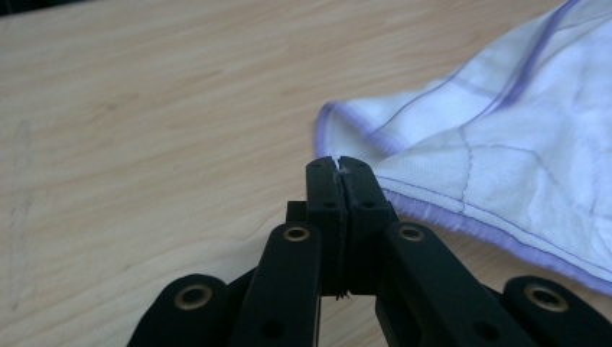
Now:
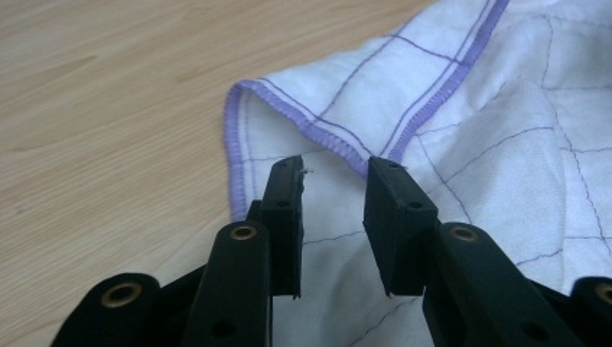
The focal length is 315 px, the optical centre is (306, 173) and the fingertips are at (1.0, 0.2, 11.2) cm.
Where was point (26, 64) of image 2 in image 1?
[174, 70]
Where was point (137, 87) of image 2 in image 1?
[254, 95]
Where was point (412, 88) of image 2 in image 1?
[459, 117]
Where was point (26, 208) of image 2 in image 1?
[181, 166]
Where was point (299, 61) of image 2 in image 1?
[373, 92]
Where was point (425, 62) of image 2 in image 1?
[473, 98]
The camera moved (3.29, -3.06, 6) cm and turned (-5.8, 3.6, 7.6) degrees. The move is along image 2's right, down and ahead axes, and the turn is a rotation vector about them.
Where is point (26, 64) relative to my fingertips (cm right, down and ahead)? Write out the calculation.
Match in image 1: (174, 70)
Lens distortion: small
Without the rotation = (174, 70) rotated by (5.8, -3.6, -7.6) degrees = (129, 51)
Shift in x = 129 - 26 = 103 px
Pixels from centre = 129 - 306 = -177 px
Depth = (focal length * move right - pixels from centre * move ahead) / shift = (315 * 3.29 - (-177) * 6) / 103 = (1036.35 - (-1062)) / 103 = 2098.35 / 103 = 20.4 cm
Right of the camera: about -18.3 cm
Down from the camera: about -7.2 cm
Offset = (right, down, depth) - fingertips = (-18.3, -7.2, 20.4) - (1.0, 0.2, 11.2) = (-19.3, -7.4, 9.2) cm
Between the fingers? no
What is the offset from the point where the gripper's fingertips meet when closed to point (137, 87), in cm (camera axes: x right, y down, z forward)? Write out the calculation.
Match in image 1: (254, 95)
Lens distortion: small
Without the rotation = (254, 95) rotated by (5.8, -3.6, -7.6) degrees = (219, 68)
Shift in x = 219 - 137 = 82 px
Pixels from centre = 219 - 306 = -87 px
Depth = (focal length * move right - pixels from centre * move ahead) / shift = (315 * 3.29 - (-87) * 6) / 82 = (1036.35 - (-522)) / 82 = 1558.35 / 82 = 19.0 cm
Right of the camera: about -10.3 cm
Down from the camera: about -5.3 cm
Offset = (right, down, depth) - fingertips = (-10.3, -5.3, 19.0) - (1.0, 0.2, 11.2) = (-11.3, -5.5, 7.8) cm
Between the fingers? no
